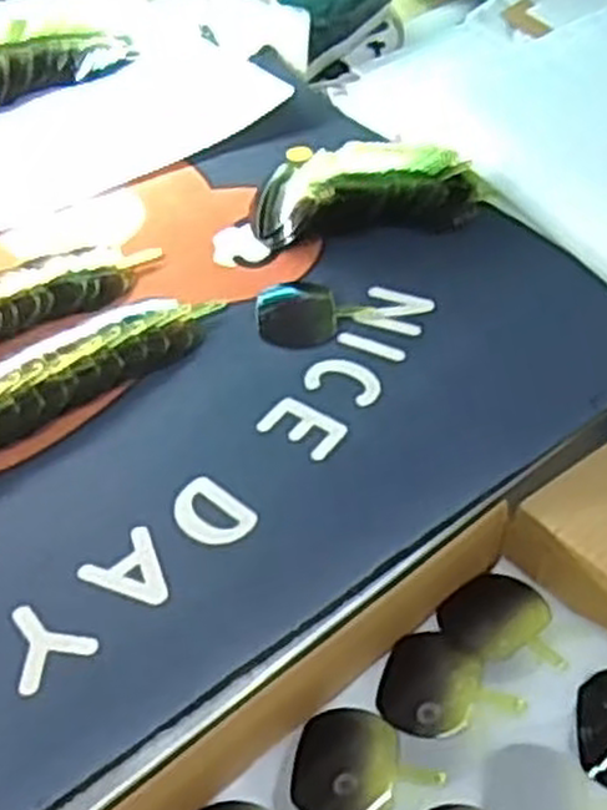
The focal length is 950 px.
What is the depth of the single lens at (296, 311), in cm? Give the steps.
Opposite edges: (255, 312), (339, 312)
Physical size ≈ 5.2 cm
Apparent size = 339 - 255 = 84 px
Distance from the camera = focal length · physical size / apparent size = 950 · 5.2 / 84 = 58.8 cm
